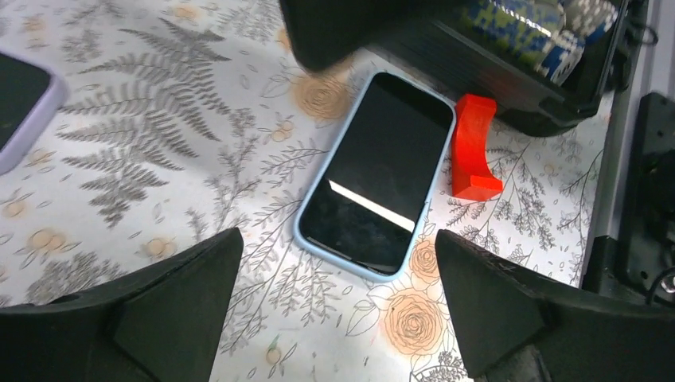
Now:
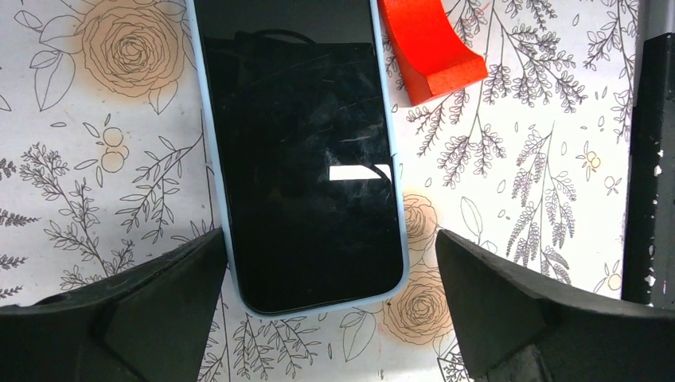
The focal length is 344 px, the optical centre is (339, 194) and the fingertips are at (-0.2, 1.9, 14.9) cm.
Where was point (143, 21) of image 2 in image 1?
[334, 88]
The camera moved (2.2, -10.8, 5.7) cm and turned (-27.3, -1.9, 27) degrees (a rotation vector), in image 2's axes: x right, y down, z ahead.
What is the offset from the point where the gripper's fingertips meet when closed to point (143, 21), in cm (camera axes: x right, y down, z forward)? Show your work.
Match in image 1: (334, 88)
Lens distortion: small
Corrected for the turn = (334, 88) rotated by (27.3, 1.9, -27) degrees = (236, -116)
Disparity in y = -116 - 21 = -137 px
Pixels from centre = -116 - 194 = -310 px
Depth = (focal length * move down - pixels from centre * move ahead) / disparity = (344 * (-10.8) - (-310) * 5.7) / (-137) = (-3715.2 - (-1767)) / (-137) = -1948.2 / (-137) = 14.2 cm
Right of the camera ~ -8.2 cm
Down from the camera ~ -7.3 cm
From the fingertips = (right, down, depth) - fingertips = (-8.2, -7.3, 14.2) - (-0.2, 1.9, 14.9) = (-8.0, -9.2, -0.7) cm
Between the fingers? no
